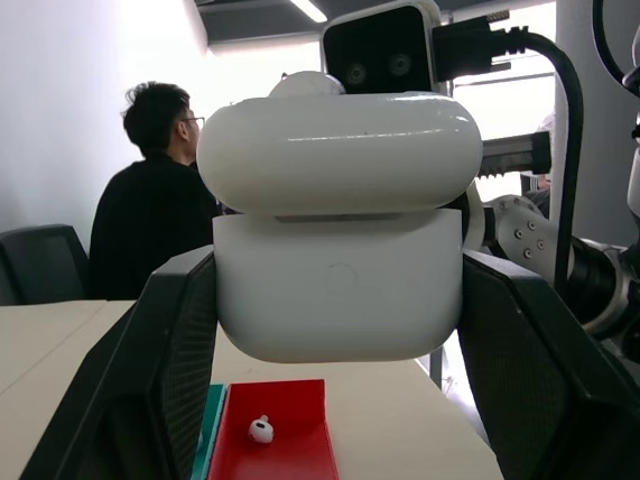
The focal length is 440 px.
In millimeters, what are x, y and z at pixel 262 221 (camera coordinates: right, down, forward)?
(-11, -4, 86)

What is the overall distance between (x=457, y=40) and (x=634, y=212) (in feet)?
0.663

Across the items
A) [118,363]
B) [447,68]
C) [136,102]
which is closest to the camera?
[118,363]

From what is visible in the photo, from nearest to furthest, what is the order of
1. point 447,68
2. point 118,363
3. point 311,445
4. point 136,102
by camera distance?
point 118,363
point 447,68
point 311,445
point 136,102

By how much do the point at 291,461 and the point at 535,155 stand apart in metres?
0.241

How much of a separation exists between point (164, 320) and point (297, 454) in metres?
0.272

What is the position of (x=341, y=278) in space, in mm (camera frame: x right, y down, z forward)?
(4, 7, 85)

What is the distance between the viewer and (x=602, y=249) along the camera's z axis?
0.919ft

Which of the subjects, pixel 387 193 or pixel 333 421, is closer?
pixel 387 193

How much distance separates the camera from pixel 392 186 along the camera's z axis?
7.7 centimetres

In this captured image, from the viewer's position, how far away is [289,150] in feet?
0.245

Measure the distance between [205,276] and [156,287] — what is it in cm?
1.2

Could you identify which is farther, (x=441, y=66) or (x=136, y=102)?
(x=136, y=102)

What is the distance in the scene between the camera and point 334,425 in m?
0.359

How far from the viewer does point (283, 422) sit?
1.108ft

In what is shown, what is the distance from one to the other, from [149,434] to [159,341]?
13 millimetres

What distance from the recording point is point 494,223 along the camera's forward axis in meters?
0.254

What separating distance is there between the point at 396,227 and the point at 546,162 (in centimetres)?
12.3

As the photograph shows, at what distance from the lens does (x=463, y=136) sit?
0.077 m

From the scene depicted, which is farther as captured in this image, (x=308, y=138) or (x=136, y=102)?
(x=136, y=102)

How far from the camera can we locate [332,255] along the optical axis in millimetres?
85

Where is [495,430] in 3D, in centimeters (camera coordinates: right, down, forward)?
(3.1, 3.4, 7.8)

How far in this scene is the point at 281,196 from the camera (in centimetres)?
7.8
